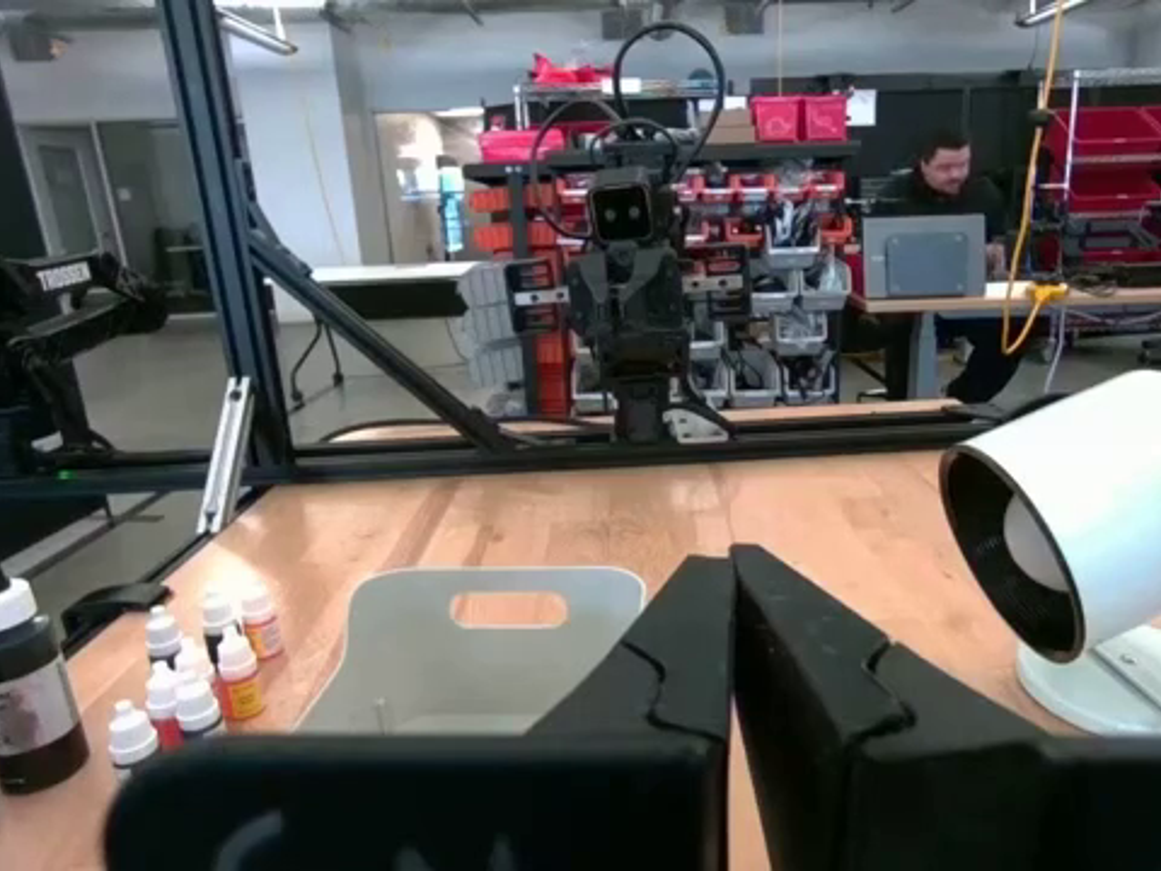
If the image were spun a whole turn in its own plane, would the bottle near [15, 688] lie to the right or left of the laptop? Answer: left
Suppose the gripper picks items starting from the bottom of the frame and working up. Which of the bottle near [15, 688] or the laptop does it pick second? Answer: the laptop
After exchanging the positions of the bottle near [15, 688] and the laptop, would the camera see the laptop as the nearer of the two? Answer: yes
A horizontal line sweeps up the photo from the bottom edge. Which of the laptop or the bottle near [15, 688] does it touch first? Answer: the bottle
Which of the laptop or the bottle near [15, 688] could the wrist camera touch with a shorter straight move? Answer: the bottle
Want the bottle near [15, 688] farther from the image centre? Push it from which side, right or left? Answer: right
